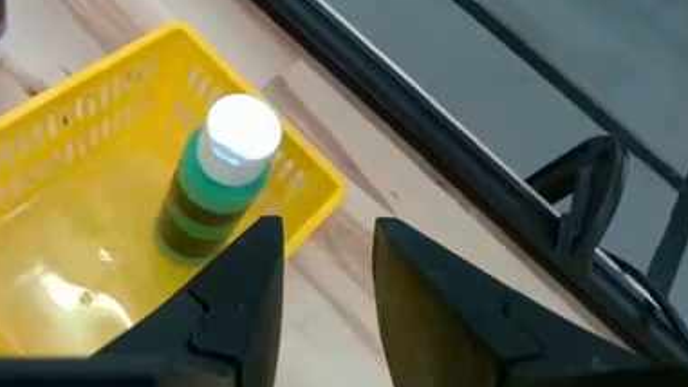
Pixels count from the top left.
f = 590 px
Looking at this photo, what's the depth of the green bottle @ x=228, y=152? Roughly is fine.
0.20 metres
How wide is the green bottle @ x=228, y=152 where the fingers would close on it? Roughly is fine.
0.03 metres
